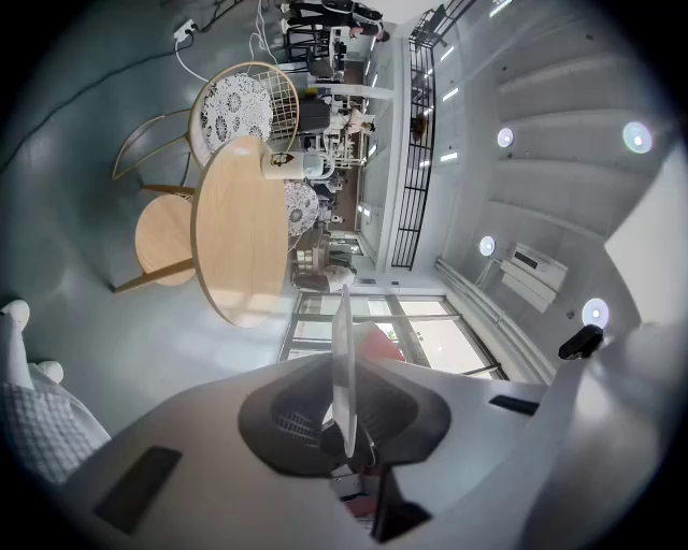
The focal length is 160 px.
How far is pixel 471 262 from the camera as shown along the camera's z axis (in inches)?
163.21

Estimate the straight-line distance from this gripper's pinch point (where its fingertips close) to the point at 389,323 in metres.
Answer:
3.603

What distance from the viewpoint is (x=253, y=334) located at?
2199 millimetres

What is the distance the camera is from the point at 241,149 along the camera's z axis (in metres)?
0.280

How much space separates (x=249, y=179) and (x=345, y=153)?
4.493m

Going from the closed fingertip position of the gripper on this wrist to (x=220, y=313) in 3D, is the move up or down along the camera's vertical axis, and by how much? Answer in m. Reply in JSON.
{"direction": "down", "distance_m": 0.027}

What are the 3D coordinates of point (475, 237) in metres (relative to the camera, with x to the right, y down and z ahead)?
(4.063, -1.117, 4.015)

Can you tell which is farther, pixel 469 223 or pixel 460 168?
pixel 469 223

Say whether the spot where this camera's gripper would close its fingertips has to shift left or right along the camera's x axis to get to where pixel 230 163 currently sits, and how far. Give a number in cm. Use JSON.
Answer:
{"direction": "left", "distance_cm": 23.7}

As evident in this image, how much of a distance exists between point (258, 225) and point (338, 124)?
2.940 m

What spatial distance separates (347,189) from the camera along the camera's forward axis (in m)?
6.280

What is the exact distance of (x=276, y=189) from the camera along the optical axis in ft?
1.779

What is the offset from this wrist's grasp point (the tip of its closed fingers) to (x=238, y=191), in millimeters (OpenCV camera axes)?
(-243, -244, 201)

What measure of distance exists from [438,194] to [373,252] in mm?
2778

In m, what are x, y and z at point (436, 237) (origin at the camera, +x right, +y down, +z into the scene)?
(3.102, -1.197, 4.740)

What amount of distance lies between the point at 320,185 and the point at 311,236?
1.239 m

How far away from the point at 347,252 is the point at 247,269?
14.968 ft

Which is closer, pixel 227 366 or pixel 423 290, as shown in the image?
pixel 227 366

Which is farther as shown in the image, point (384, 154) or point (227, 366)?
point (384, 154)

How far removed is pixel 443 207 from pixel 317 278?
4.317 m

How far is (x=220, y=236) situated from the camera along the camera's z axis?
0.906ft

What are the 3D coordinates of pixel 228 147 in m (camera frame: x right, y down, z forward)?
(-0.225, -0.255, 0.235)

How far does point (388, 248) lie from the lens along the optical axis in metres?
4.755

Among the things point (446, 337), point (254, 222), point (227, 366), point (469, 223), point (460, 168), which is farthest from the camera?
point (469, 223)

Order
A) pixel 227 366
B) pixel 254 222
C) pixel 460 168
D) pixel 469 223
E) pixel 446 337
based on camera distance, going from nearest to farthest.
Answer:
pixel 254 222 → pixel 227 366 → pixel 446 337 → pixel 460 168 → pixel 469 223

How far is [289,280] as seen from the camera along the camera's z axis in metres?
3.339

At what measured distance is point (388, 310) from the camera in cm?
381.5
